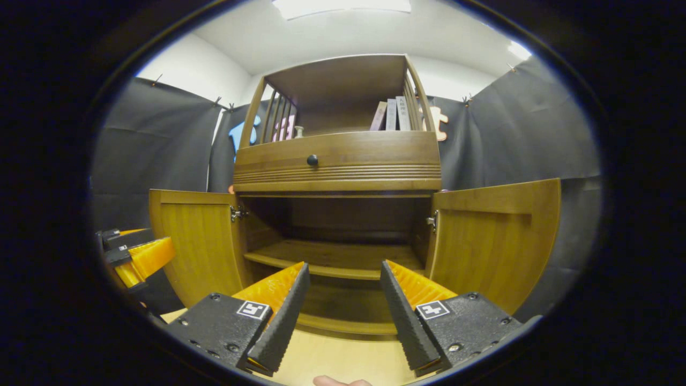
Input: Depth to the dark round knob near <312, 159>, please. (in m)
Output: Close to 0.356 meters.
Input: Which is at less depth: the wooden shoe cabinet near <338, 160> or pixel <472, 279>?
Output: Pixel <472, 279> is in front.
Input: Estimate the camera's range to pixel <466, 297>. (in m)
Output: I'd say 0.061 meters.
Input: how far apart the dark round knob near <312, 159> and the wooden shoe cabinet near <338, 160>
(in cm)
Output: 5.7 centimeters or so.
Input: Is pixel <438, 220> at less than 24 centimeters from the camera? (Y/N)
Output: N.
